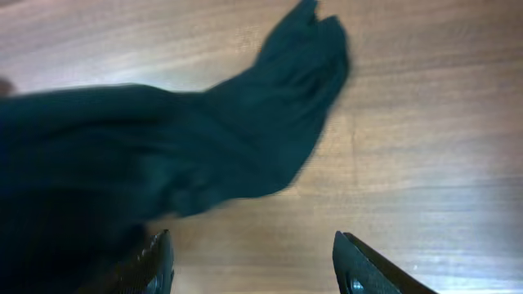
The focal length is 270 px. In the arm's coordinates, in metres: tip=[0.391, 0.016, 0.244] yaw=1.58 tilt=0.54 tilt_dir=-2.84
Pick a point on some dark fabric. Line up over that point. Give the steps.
Dark fabric: pixel (122, 154)
Where the gripper would land: (292, 189)
Error right in the picture ~ -0.231 m
Error up in the picture ~ 0.044 m
Picture right, in the arm's axes = (cos(yaw), sin(yaw)) = (cos(1.58), sin(1.58)) = (-0.009, 1.000)
Picture up, in the arm's axes = (-sin(yaw), cos(yaw)) = (-1.000, -0.009)
Move = error right * picture right + error up * picture up = -0.231 * (-0.009, 1.000) + 0.044 * (-1.000, -0.009) = (-0.042, -0.231) m
Target = tip + move = (0.391, 0.016) + (-0.042, -0.231) = (0.349, -0.215) m
Length of the move = sqrt((-0.042)**2 + (-0.231)**2) = 0.235 m
Lined up to begin with (within 0.02 m)? 0.235 >= 0.02, so no
